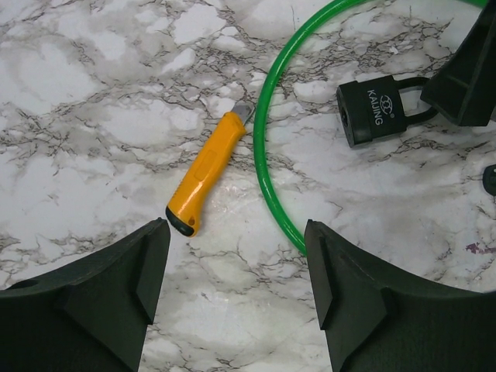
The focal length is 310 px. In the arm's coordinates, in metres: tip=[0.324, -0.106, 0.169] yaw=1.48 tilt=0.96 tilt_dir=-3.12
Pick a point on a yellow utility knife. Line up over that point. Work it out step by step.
Yellow utility knife: at (183, 211)
Going straight down, the gripper lands at: (268, 221)
Gap right in the picture ≈ -0.079 m
Gap up in the picture ≈ 0.010 m
Picture right, in the arm's axes = (cos(yaw), sin(yaw)) = (cos(1.48), sin(1.48)) = (0.091, 0.996)
Picture up, in the arm's axes = (-sin(yaw), cos(yaw)) = (-0.996, 0.091)
Move = gap right × picture right + gap up × picture up = -0.079 × (0.091, 0.996) + 0.010 × (-0.996, 0.091) = (-0.017, -0.078) m
New position = tip + move = (0.324, -0.106) + (-0.017, -0.078) = (0.307, -0.184) m
Distance to move = √((-0.017)² + (-0.078)²) = 0.080 m
Lined up to begin with (within 0.02 m)? 0.080 ≥ 0.02, so no
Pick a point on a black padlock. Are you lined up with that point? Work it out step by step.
Black padlock: at (370, 105)
Going straight down, the gripper lands at: (268, 221)
Gap right in the picture ≈ 0.093 m
Gap up in the picture ≈ 0.101 m
Picture right, in the arm's axes = (cos(yaw), sin(yaw)) = (cos(1.48), sin(1.48)) = (0.091, 0.996)
Picture up, in the arm's axes = (-sin(yaw), cos(yaw)) = (-0.996, 0.091)
Move = gap right × picture right + gap up × picture up = 0.093 × (0.091, 0.996) + 0.101 × (-0.996, 0.091) = (-0.092, 0.102) m
New position = tip + move = (0.324, -0.106) + (-0.092, 0.102) = (0.232, -0.004) m
Distance to move = √((-0.092)² + 0.102²) = 0.137 m
Lined up (within 0.02 m)? 0.137 ≥ 0.02, so no
